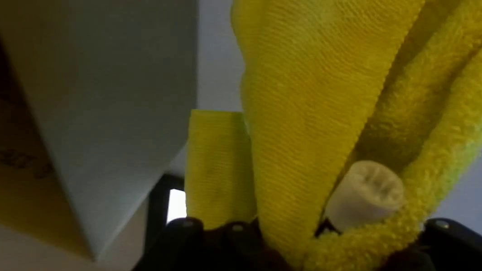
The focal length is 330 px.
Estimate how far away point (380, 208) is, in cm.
11.2
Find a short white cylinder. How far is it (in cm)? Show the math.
Position in the image: (364, 195)
Edge pixels: (346, 230), (388, 168)
Size in the image = √((388 − 346)² + (230 − 168)²) = 75 px
True size ≈ 2.7 cm
Distance from the camera = focal length × true size ÷ size in the image = 330 × 2.7 ÷ 75 = 11.9 cm
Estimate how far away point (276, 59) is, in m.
0.128
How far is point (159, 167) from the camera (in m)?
0.414
